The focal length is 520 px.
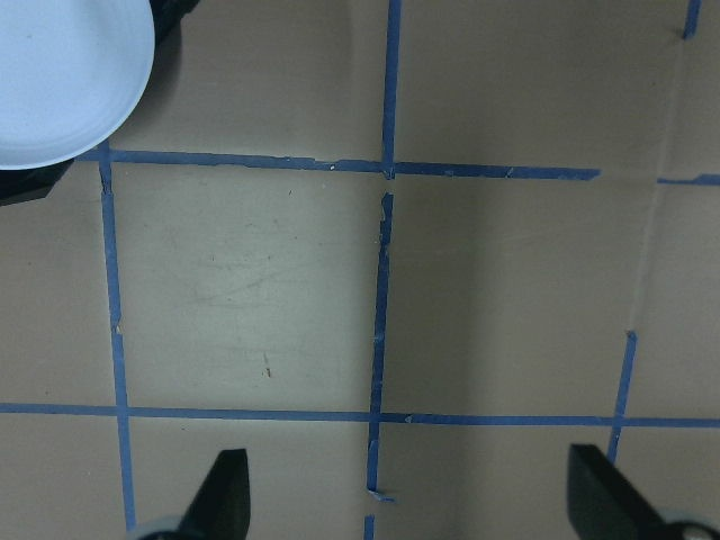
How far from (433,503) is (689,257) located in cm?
34.0

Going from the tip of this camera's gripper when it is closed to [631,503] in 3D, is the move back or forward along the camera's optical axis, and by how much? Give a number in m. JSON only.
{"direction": "back", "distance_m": 0.047}

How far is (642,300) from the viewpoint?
1.580 ft

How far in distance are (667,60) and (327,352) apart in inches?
15.06

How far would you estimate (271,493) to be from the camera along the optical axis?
521 millimetres

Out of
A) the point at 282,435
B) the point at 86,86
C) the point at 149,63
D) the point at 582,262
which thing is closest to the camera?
the point at 149,63

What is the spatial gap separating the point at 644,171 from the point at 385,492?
0.386 metres

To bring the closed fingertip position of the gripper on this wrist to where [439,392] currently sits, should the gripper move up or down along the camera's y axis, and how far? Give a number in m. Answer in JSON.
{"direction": "down", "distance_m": 0.057}

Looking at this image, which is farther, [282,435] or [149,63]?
[282,435]

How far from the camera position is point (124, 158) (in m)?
0.438

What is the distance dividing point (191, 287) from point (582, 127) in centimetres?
36.5

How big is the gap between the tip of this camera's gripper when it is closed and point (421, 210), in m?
0.318

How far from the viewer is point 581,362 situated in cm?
49.6

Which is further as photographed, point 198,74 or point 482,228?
point 482,228

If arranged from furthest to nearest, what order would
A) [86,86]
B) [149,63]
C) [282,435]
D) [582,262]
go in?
[282,435] > [582,262] > [86,86] > [149,63]

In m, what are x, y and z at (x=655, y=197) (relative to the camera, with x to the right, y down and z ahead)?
(0.256, -0.066, 0.456)

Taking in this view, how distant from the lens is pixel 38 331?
471 mm

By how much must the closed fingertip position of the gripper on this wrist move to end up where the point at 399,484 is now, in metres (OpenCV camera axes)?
(0.025, 0.155, 0.363)

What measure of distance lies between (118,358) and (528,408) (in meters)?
0.390

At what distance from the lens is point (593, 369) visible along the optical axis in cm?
49.8

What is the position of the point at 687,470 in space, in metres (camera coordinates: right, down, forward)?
(0.332, 0.203, 0.530)

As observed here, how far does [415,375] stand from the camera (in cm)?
49.5

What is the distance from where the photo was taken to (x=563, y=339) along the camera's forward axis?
1.605 ft

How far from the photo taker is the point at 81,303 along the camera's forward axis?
1.529 ft

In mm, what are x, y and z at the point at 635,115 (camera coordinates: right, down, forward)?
(229, -132, 439)

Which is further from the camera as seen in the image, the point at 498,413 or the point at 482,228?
the point at 498,413

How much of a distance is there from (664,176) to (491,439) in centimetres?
28.9
